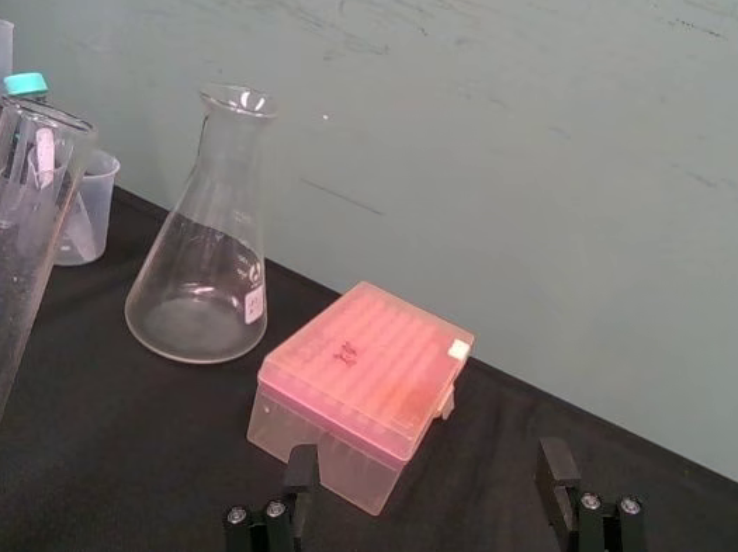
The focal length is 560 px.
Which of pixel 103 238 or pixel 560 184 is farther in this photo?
pixel 560 184

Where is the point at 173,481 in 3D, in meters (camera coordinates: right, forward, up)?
(-0.090, 0.262, -0.095)

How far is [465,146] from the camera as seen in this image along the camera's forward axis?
2.054 ft

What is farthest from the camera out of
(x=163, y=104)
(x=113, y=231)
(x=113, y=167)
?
(x=163, y=104)

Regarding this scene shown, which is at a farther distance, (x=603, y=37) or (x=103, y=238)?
(x=603, y=37)

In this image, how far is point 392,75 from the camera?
62.9 cm

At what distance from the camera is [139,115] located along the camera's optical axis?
77.8cm

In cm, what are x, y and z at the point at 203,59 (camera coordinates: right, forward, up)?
(-21.2, 71.3, 27.8)

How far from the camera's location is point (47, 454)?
25.5 cm

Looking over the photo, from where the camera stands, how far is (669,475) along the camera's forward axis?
374mm

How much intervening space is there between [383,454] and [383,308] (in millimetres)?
107

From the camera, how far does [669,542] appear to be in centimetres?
32.2

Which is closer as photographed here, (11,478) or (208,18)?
(11,478)

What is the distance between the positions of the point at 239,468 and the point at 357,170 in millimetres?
468

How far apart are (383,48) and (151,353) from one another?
17.58 inches

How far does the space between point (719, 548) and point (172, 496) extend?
12.61 inches

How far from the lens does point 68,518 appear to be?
0.23 m

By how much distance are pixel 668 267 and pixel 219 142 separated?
50.6cm

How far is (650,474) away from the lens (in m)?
0.37

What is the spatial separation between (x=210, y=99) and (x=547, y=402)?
306mm

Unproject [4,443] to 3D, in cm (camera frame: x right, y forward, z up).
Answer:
(-16.1, 25.3, -7.4)

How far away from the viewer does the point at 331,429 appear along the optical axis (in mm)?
263

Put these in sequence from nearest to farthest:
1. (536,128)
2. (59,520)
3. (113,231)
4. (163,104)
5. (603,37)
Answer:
(59,520) → (113,231) → (603,37) → (536,128) → (163,104)
